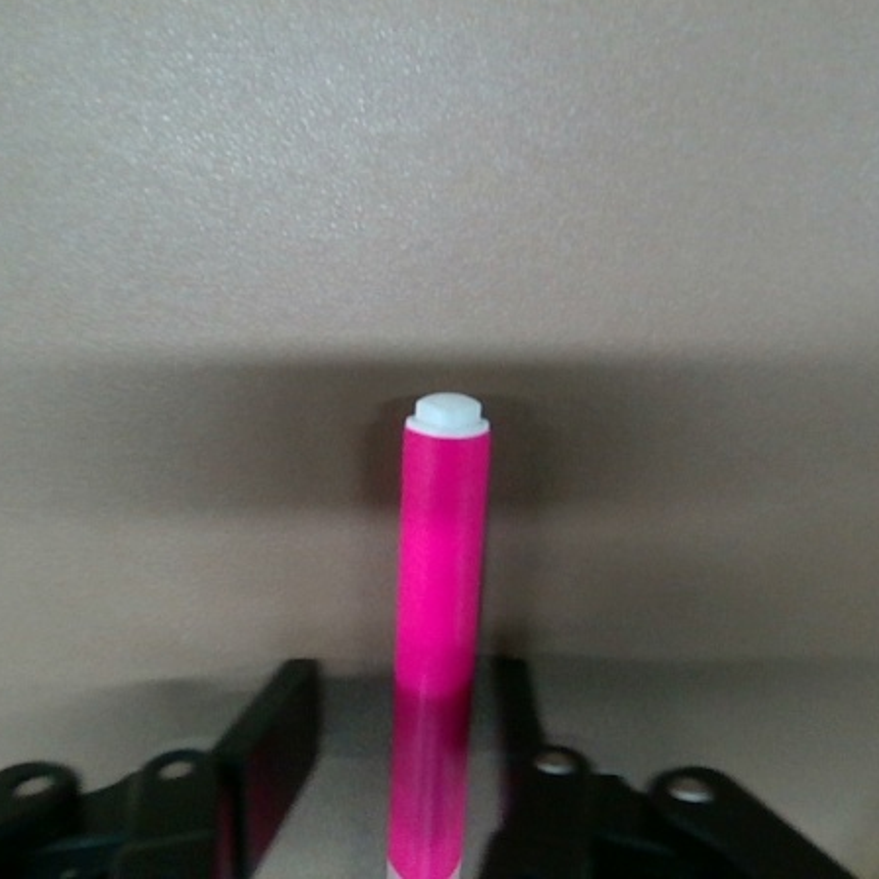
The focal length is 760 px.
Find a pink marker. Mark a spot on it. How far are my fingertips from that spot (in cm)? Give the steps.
Where the fingertips would meet: at (401, 704), depth ≈ 16.4 cm
Pink marker: at (446, 432), depth ≈ 12.1 cm
Ahead = object depth - fingertip depth = 12.1 - 16.4 = -4.3 cm
Right of the fingertips ≈ 1.0 cm
Down from the fingertips ≈ -6.0 cm
Straight-line distance = √(ahead² + right² + down²) = √((-4.3)² + 1.0² + (-6.0)²) = 7.4 cm
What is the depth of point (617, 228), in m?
0.133
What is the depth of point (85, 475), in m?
0.135
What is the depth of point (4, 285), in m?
0.126
